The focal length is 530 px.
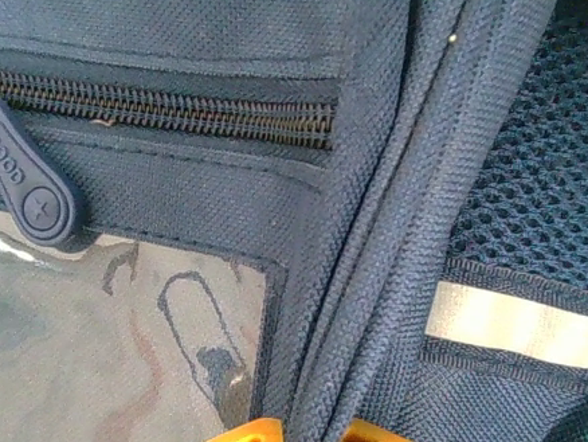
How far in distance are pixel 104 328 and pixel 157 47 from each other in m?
0.060

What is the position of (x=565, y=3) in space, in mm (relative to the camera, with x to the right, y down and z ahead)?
(49, -39, 96)

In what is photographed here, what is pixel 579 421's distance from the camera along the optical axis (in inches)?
3.69

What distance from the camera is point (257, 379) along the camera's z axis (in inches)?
3.94

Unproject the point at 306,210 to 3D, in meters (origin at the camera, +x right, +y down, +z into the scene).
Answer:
(0.002, -0.002, 0.091)

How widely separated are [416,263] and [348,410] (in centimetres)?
2.2

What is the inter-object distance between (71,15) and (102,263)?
50 mm

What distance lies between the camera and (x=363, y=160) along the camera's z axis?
0.072 meters

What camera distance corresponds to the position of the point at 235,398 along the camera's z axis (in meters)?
0.103

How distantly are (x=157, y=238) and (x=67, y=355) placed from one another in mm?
39

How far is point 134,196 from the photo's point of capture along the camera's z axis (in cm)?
10.3

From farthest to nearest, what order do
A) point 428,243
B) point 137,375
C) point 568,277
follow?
1. point 137,375
2. point 568,277
3. point 428,243

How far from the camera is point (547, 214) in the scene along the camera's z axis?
3.64 inches

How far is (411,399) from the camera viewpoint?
0.092 metres

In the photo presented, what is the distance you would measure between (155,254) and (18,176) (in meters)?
0.030

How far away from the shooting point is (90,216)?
10.5 cm

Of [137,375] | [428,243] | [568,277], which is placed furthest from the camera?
[137,375]

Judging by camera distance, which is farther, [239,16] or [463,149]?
[239,16]

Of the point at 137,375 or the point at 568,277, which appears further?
the point at 137,375

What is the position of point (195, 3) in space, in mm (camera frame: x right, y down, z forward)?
(-18, -39, 95)

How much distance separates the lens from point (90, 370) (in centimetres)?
11.6

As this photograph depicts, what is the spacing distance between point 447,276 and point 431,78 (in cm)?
3.7

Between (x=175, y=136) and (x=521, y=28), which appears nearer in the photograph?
(x=521, y=28)
